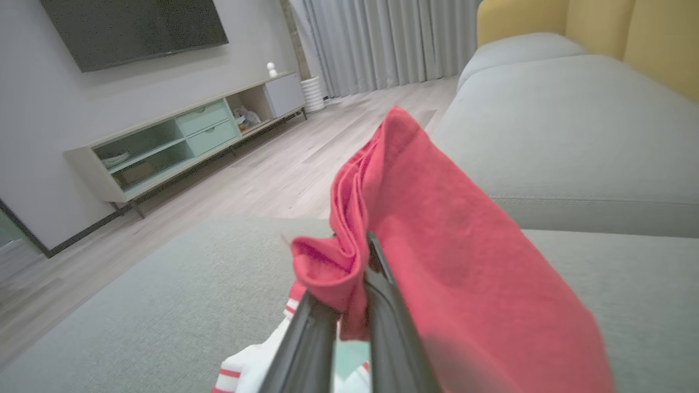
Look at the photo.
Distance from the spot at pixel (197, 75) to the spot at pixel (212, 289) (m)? 2.510 m
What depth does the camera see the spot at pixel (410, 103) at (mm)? 2428 mm
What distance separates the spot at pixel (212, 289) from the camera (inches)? 12.8 in
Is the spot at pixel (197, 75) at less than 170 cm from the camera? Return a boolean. false
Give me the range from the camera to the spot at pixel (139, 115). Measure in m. 1.854 m
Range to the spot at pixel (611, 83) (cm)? 62.6 cm
